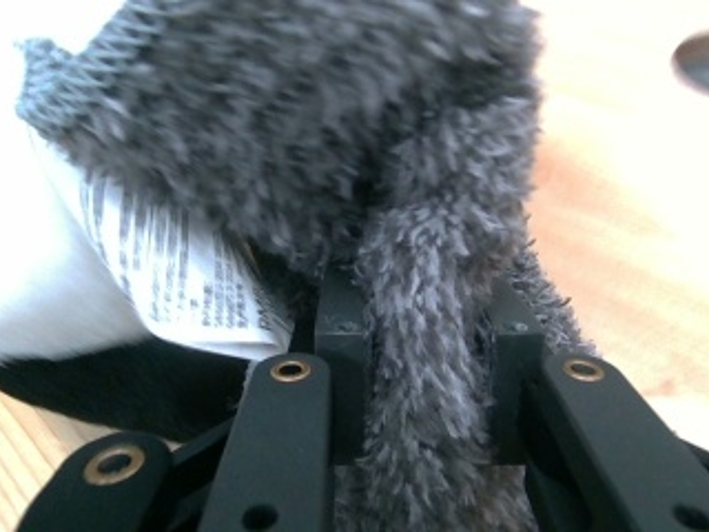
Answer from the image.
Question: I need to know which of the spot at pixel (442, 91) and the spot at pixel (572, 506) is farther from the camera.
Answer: spot at pixel (442, 91)

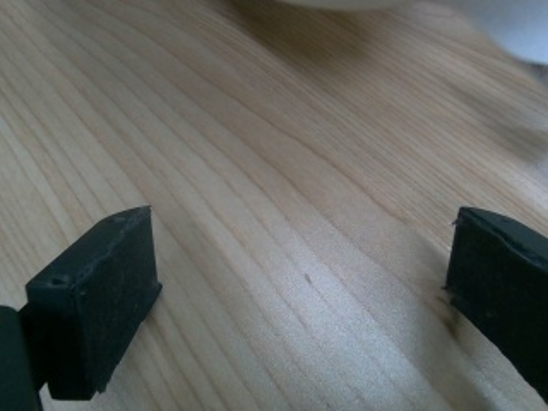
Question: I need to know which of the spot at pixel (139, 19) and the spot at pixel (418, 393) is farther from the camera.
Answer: spot at pixel (139, 19)

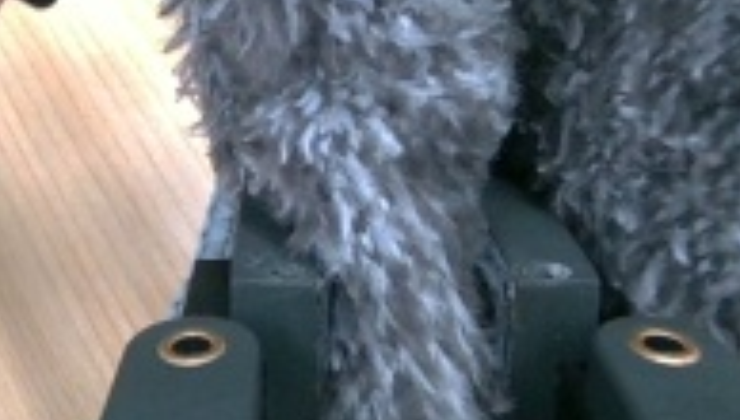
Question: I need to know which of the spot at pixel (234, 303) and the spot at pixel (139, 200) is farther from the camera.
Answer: spot at pixel (139, 200)

